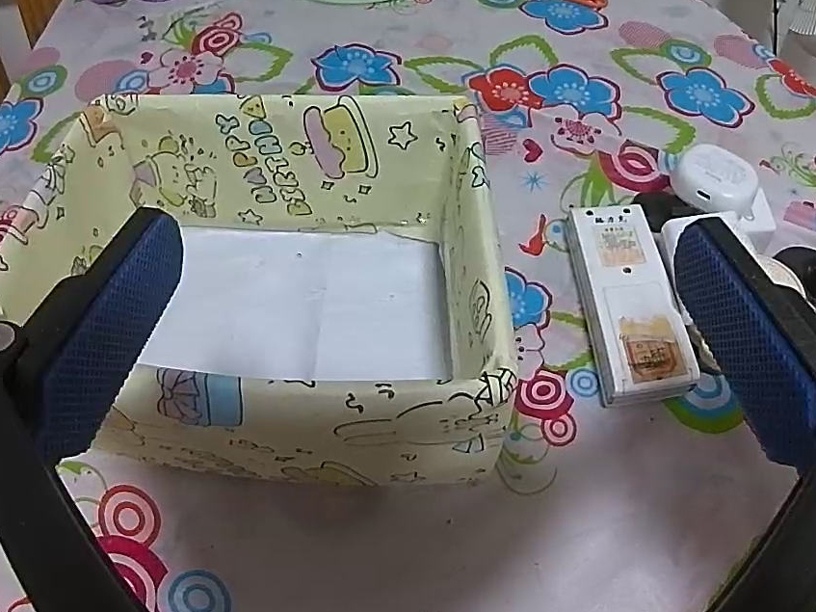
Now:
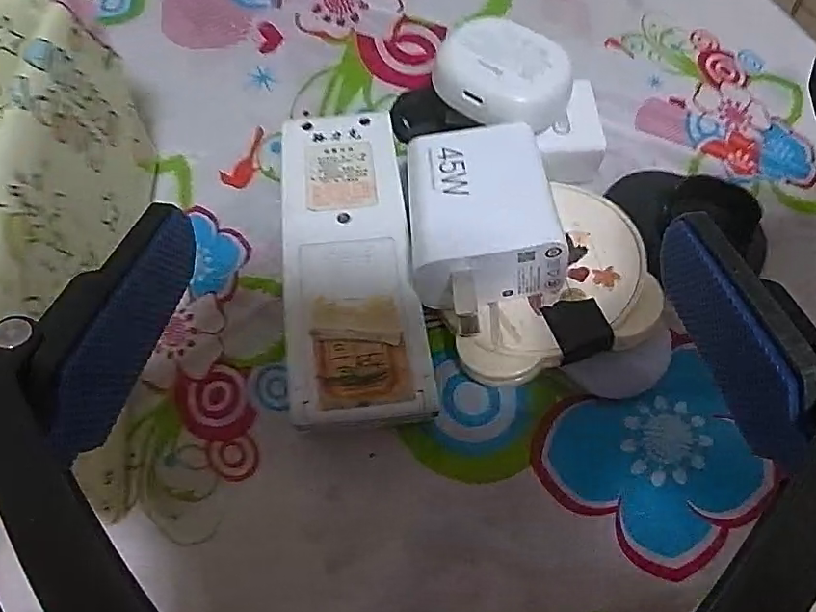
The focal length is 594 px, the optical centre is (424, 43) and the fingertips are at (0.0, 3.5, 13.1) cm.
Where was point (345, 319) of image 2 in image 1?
[640, 329]
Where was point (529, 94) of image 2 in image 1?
[737, 194]
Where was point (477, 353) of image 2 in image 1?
[710, 355]
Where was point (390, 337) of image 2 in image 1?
[669, 339]
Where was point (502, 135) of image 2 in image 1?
[724, 219]
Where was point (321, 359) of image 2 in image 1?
[629, 353]
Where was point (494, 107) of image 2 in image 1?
[717, 201]
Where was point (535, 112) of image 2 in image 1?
[739, 205]
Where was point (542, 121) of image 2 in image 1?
[741, 212]
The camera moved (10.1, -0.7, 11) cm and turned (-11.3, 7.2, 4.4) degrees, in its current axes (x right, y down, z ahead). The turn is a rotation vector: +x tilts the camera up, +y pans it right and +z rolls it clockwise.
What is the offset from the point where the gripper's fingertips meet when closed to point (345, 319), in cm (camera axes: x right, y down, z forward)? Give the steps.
Match in image 1: (640, 329)
Lens distortion: too large to triangulate
Depth by eye ≈ 16.5 cm
Right of the camera ≈ -2.4 cm
Down from the camera ≈ 8.4 cm
Offset = (right, down, depth) - fingertips = (-2.4, 8.4, 16.5) - (0.0, 3.5, 13.1) = (-2.4, 4.9, 3.4) cm
If I closed now, would that point be between the fingertips? no
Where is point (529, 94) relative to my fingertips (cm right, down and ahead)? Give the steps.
Match in image 1: (737, 194)
Lens distortion: too large to triangulate
Depth by eye ≈ 20.7 cm
Right of the camera = (x - centre x) · depth / focal length = (529 - 424) · 20.7 / 594 = 3.7 cm
Down from the camera = (y - centre y) · depth / focal length = (94 - 43) · 20.7 / 594 = 1.8 cm
Offset = (right, down, depth) - fingertips = (3.7, 1.8, 20.7) - (0.0, 3.5, 13.1) = (3.7, -1.7, 7.6) cm
If I closed now, would that point be between the fingertips? no
